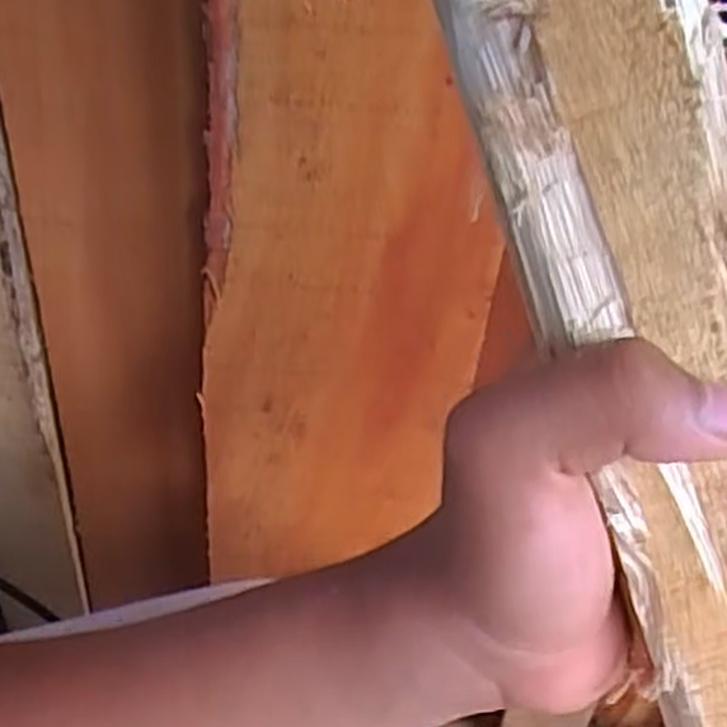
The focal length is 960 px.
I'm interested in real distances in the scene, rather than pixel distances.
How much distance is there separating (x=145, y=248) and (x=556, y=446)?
248 millimetres

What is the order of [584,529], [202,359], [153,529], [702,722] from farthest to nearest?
[153,529] → [202,359] → [702,722] → [584,529]

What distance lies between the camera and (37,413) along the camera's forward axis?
1.530 feet

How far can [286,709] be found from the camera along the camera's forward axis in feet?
0.818

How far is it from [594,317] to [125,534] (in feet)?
1.247

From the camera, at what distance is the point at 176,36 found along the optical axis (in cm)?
33.5

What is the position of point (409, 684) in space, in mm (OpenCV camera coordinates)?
(12, 82, 239)

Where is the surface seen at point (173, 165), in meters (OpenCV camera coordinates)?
(-0.072, -0.074, 0.365)

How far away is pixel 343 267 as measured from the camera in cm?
38.3

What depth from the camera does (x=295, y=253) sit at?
0.380 meters

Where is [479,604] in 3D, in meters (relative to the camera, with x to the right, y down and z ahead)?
(0.027, 0.056, 0.219)

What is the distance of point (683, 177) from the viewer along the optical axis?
191 millimetres

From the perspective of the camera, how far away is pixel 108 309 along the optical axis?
0.425m

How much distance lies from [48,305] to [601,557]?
0.300 meters

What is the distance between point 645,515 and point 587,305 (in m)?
0.051

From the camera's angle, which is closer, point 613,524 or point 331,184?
point 613,524

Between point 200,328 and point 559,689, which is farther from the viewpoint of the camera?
point 200,328

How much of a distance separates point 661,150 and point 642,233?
0.62 inches

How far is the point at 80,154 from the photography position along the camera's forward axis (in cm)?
38.0

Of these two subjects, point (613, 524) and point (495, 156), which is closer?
point (495, 156)

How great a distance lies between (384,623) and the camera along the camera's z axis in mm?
240

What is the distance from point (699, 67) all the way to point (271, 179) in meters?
0.198

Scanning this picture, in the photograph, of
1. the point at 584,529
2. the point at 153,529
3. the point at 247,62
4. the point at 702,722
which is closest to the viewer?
the point at 584,529
